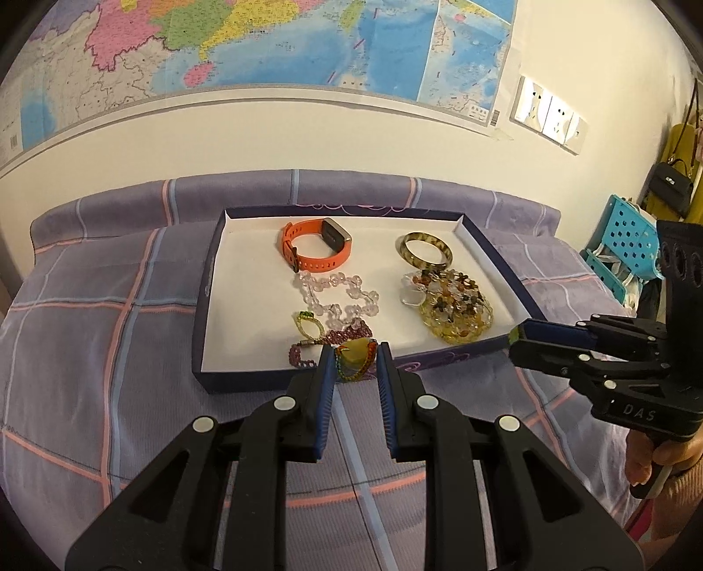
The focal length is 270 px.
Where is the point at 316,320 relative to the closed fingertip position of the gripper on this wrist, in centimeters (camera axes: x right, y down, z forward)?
(-2.9, -0.6, 7.4)

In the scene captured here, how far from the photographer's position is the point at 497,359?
8.29 inches

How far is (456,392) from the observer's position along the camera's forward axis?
18.3 centimetres

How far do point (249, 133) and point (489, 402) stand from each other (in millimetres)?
374

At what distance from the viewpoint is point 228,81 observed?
219 millimetres

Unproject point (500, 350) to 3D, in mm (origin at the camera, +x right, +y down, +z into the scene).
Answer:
(135, 62, 218)

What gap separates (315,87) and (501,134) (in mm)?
302

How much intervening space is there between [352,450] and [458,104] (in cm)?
42.0

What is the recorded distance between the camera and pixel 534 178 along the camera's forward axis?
0.424 metres

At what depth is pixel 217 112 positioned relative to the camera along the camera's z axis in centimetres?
24.2

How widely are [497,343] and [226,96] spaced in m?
0.380

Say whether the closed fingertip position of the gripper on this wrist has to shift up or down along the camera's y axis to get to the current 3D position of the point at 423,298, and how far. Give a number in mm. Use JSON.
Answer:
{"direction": "up", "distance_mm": 21}

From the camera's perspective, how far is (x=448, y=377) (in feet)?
0.631

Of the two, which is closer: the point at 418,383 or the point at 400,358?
the point at 418,383

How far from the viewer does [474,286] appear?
0.848 feet

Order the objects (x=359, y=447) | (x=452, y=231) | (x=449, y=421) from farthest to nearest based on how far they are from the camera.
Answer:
(x=452, y=231) → (x=359, y=447) → (x=449, y=421)

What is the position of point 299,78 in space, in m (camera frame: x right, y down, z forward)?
(-0.063, -0.238, 0.243)

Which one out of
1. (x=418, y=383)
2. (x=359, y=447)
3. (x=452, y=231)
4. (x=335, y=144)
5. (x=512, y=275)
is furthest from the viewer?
(x=452, y=231)

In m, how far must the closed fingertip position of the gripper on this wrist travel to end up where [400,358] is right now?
0.048

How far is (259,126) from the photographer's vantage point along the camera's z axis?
0.272 metres

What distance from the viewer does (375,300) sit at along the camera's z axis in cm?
23.1

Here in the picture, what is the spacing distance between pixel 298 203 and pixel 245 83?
0.170 m

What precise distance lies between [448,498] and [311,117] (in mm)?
354

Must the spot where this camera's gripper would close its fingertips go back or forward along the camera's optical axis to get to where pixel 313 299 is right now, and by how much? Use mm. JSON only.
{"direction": "forward", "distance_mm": 85}

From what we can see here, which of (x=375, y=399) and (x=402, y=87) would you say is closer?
(x=375, y=399)

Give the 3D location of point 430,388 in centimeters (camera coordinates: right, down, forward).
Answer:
(5.7, 7.7, 18.4)

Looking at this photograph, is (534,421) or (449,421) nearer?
(449,421)
